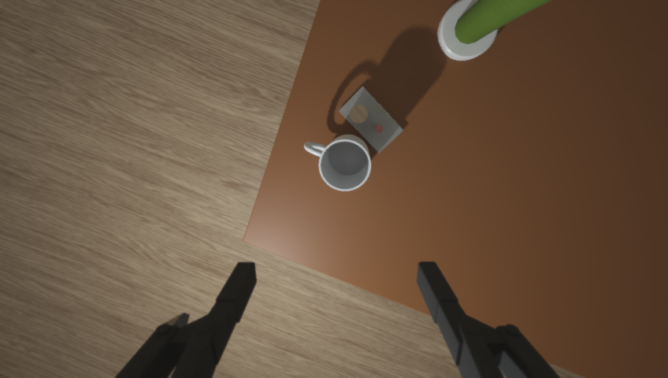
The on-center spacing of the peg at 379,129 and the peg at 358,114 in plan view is 4.3 centimetres.
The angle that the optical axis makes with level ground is 74°.
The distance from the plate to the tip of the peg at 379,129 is 3.8 centimetres.
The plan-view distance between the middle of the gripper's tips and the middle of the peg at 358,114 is 8.3 centimetres.
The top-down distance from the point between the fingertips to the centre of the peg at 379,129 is 7.1 centimetres.
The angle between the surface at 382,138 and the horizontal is 0°.
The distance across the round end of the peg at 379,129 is 1.3 centimetres.
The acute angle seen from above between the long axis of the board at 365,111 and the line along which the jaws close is 45°.
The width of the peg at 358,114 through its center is 3.0 centimetres.
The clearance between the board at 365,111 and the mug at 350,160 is 0.6 centimetres.
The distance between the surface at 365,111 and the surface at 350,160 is 10.2 centimetres.
